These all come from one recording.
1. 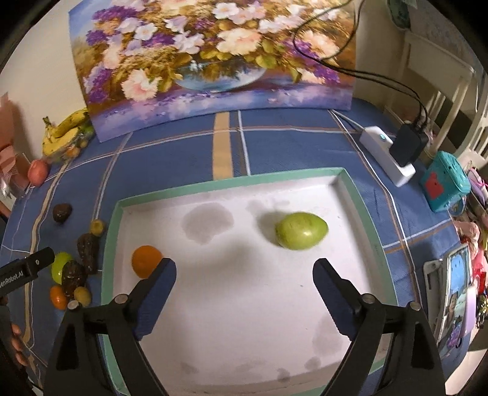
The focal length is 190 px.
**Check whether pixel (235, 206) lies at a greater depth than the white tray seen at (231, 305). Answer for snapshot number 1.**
yes

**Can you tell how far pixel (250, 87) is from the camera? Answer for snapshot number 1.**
around 30.1 centimeters

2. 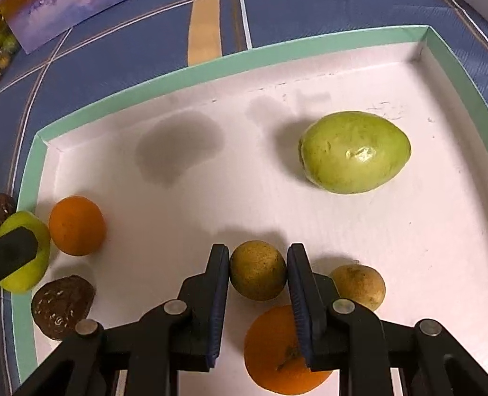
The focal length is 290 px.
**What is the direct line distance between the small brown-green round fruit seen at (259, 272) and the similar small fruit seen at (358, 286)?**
around 4.1 centimeters

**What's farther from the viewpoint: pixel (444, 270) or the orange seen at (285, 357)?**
pixel (444, 270)

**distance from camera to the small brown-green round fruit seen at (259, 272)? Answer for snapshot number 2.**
around 11.3 centimeters

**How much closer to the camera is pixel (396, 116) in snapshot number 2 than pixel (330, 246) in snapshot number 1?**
3.9 centimeters

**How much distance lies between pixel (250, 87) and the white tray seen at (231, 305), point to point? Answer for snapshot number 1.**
around 35.1 centimeters

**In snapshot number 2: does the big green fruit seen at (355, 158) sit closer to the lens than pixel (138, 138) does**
yes

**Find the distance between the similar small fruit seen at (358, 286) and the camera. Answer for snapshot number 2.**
around 10.8 centimeters

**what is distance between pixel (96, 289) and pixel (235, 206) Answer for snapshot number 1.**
around 21.7 centimeters

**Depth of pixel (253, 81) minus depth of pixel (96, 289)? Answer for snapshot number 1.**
around 12.1 centimeters

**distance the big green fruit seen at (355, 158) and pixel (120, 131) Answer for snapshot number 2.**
around 16.0 centimeters

